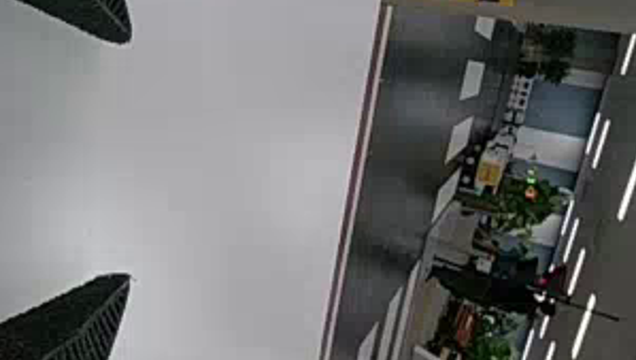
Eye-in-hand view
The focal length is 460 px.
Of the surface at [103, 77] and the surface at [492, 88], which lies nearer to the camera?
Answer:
the surface at [103, 77]
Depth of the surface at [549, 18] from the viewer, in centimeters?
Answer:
212.1 centimeters
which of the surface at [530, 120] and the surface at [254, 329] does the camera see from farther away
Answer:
the surface at [530, 120]
